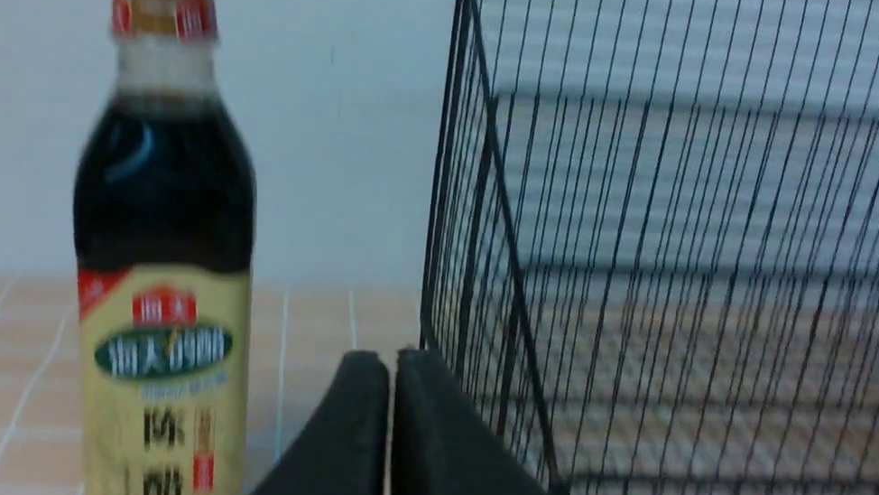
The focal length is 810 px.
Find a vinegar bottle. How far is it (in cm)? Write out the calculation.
Pixel: (166, 180)
Endpoints: (75, 238), (253, 238)
Apparent size = 253 - 75 = 178 px
Actual size ≈ 6.0 cm
Distance = focal length · actual size / apparent size = 810 · 6.0 / 178 = 27.3 cm
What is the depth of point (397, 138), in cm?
57.9
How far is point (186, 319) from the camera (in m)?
0.289
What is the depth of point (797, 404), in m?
0.526
